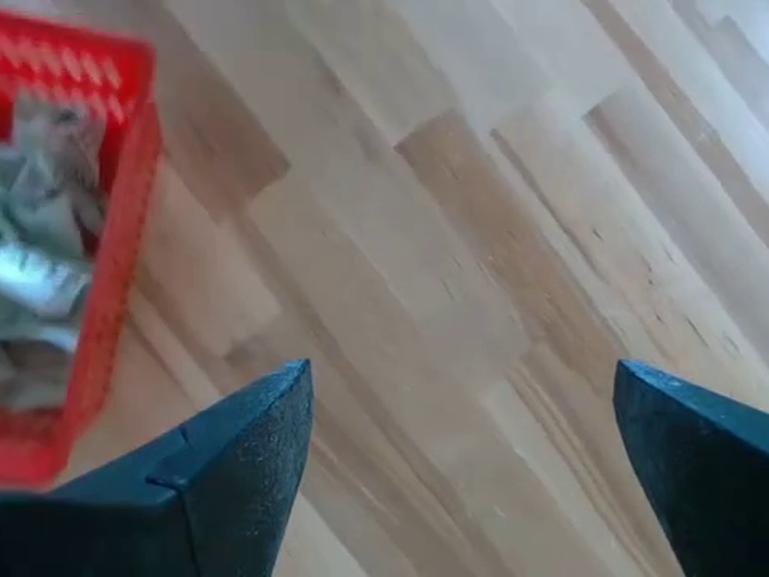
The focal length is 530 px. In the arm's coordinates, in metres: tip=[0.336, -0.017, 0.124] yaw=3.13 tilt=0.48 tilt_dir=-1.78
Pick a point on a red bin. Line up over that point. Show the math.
Red bin: pixel (5, 53)
Where the gripper would land: (412, 363)
Offset right in the picture ≈ -0.157 m
Offset up in the picture ≈ 0.114 m
Picture right, in the arm's axes = (cos(yaw), sin(yaw)) = (cos(3.13), sin(3.13)) = (-1.000, 0.012)
Picture up, in the arm's axes = (-sin(yaw), cos(yaw)) = (-0.012, -1.000)
Move = offset right × picture right + offset up × picture up = -0.157 × (-1.000, 0.012) + 0.114 × (-0.012, -1.000) = (0.156, -0.116) m
Goal = tip + move = (0.336, -0.017) + (0.156, -0.116) = (0.492, -0.133) m
Distance to move = √(0.156² + (-0.116)²) = 0.194 m
Lined up already (within 0.02 m)? 0.194 ≥ 0.02, so no
